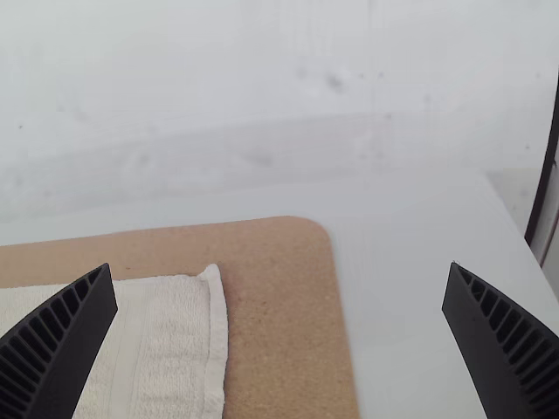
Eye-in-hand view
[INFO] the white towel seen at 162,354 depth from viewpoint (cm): 33
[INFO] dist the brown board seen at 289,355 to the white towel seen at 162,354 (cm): 9
